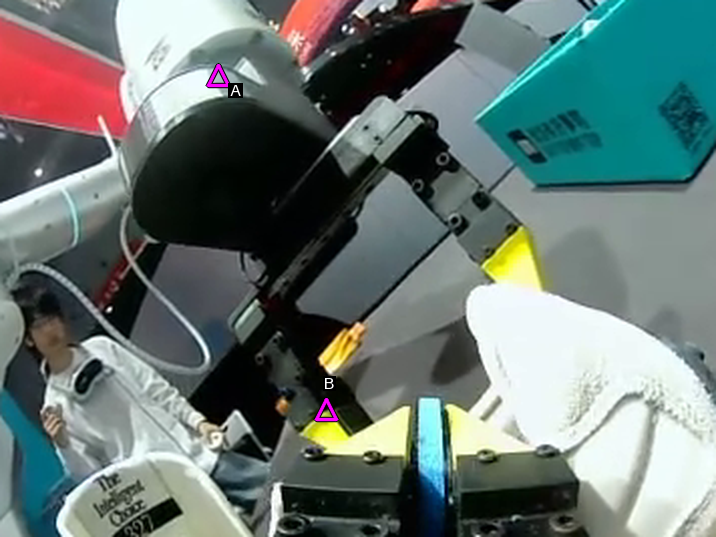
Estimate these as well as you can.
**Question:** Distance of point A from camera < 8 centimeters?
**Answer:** No

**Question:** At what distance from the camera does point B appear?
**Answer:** 17 centimeters

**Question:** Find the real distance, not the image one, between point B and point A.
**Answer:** 14 centimeters

